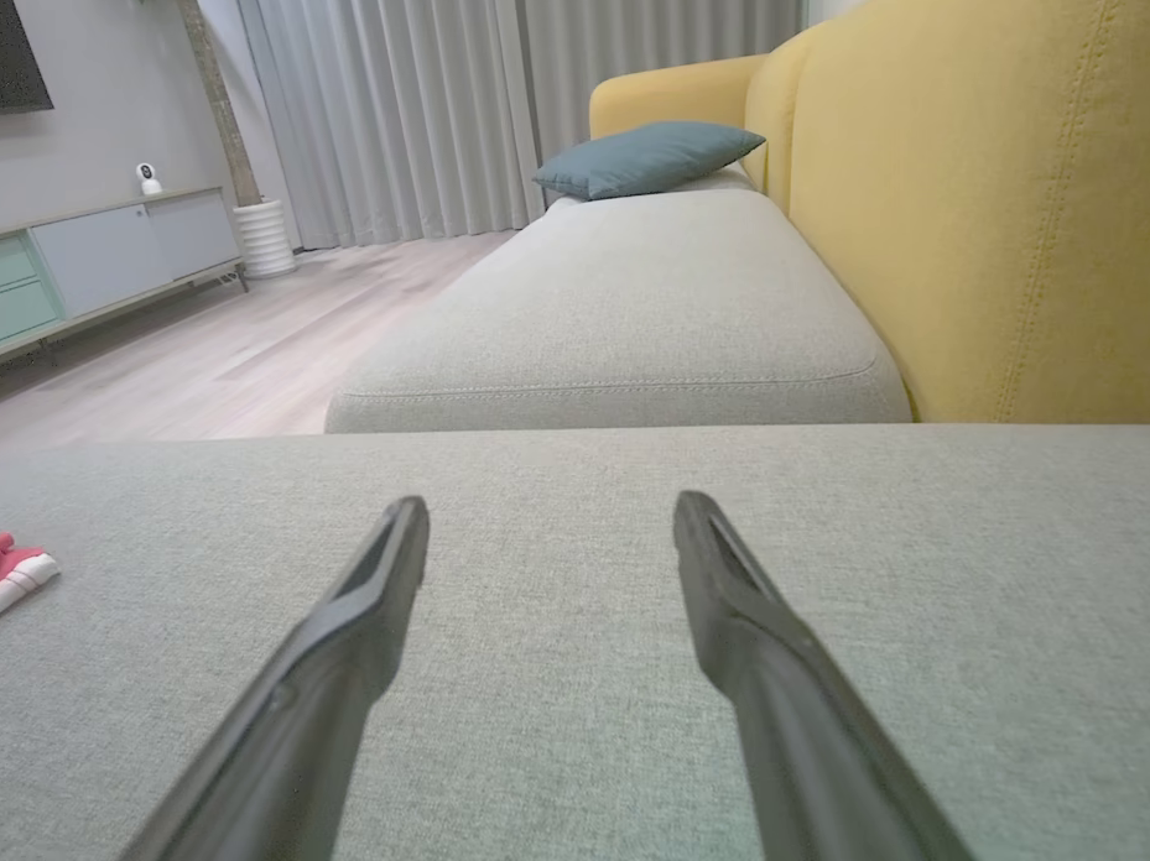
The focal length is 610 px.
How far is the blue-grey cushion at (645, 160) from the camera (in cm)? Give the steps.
True span ≈ 52.0 cm
Opposite edges: (549, 188), (748, 131)
Apparent span = √((748 − 549)² + (188 − 131)²) = 207 px
Distance from the camera = focal length × true span / apparent span = 610 × 52.0 / 207 = 153.2 cm
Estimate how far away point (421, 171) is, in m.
3.59
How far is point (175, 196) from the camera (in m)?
2.53
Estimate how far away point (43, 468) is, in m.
0.45
